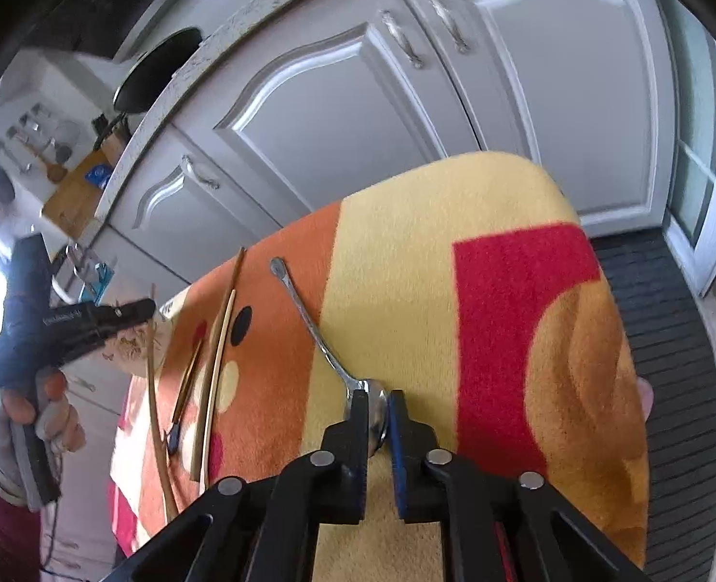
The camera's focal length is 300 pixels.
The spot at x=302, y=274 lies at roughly 22.5cm from the camera.
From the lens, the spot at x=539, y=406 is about 9.3cm away.
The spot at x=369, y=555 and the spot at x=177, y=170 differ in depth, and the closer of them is the spot at x=369, y=555.
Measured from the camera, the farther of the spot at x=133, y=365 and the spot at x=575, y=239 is the spot at x=133, y=365.
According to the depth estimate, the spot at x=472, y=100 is 37.2cm from the camera.
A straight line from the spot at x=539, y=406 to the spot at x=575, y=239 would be 8.7cm long.
